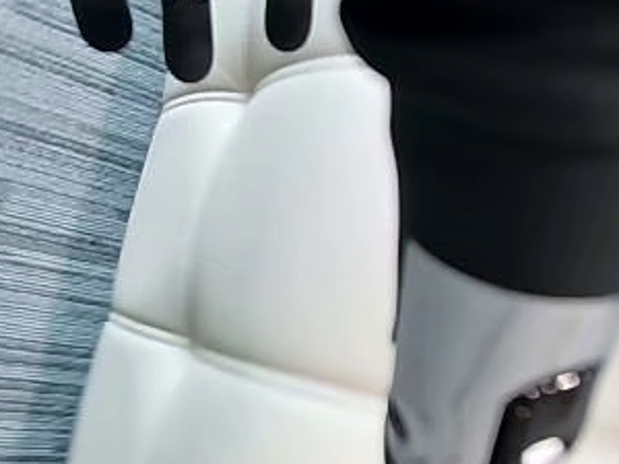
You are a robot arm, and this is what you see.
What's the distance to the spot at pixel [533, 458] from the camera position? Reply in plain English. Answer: The depth of the spot at pixel [533, 458] is 8.1 cm.
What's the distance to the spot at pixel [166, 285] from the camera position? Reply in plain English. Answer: The depth of the spot at pixel [166, 285] is 46.5 cm.
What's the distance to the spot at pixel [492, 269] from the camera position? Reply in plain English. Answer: The depth of the spot at pixel [492, 269] is 6.6 cm.
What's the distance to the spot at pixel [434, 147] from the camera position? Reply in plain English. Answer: The depth of the spot at pixel [434, 147] is 6.4 cm.
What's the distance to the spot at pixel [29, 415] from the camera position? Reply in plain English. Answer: The depth of the spot at pixel [29, 415] is 60.7 cm.
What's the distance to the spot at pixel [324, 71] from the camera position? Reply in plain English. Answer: The depth of the spot at pixel [324, 71] is 41.3 cm.
